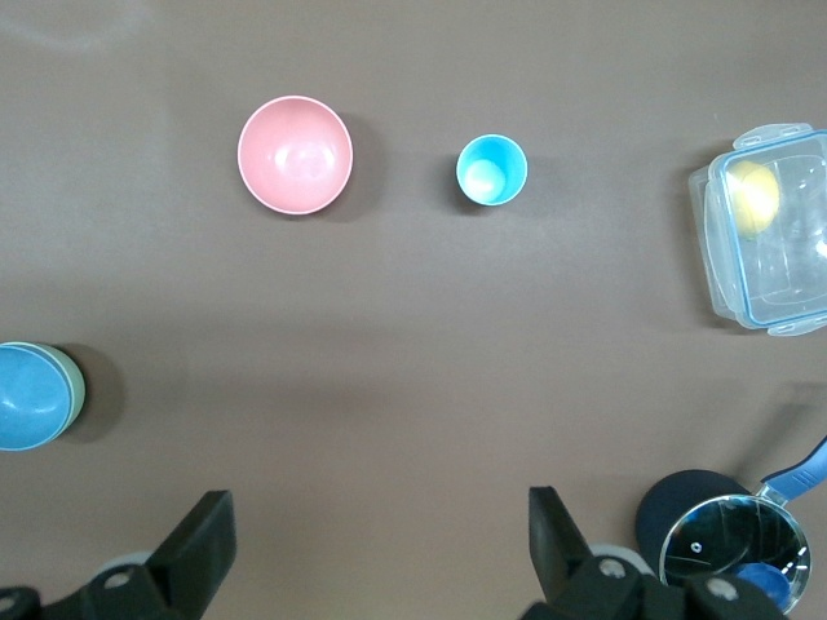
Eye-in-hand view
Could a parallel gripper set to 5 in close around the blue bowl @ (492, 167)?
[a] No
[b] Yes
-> [b] Yes
